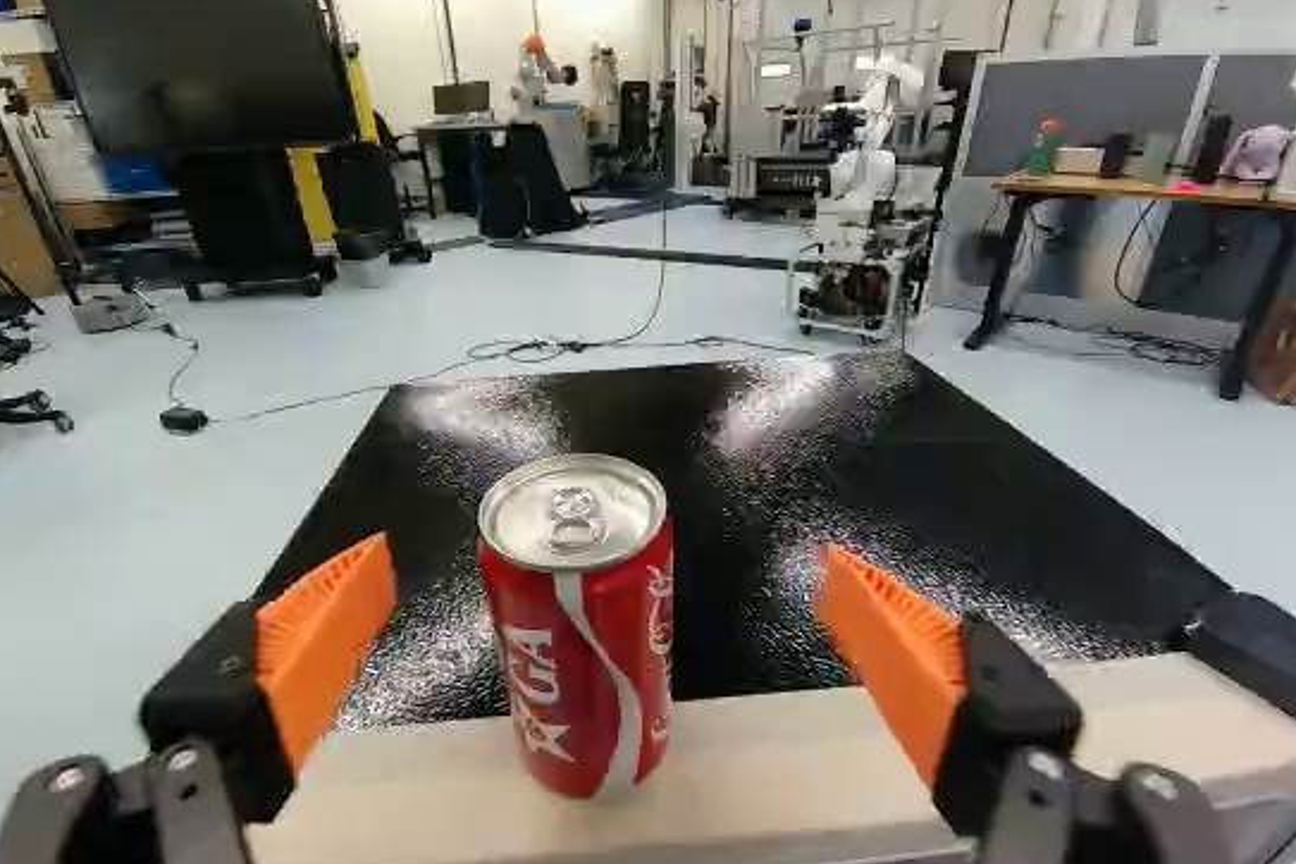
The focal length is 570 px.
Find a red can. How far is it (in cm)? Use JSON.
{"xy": [576, 540], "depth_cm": 15.4}
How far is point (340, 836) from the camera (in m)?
0.193
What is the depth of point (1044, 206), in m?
2.742
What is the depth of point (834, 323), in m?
2.780
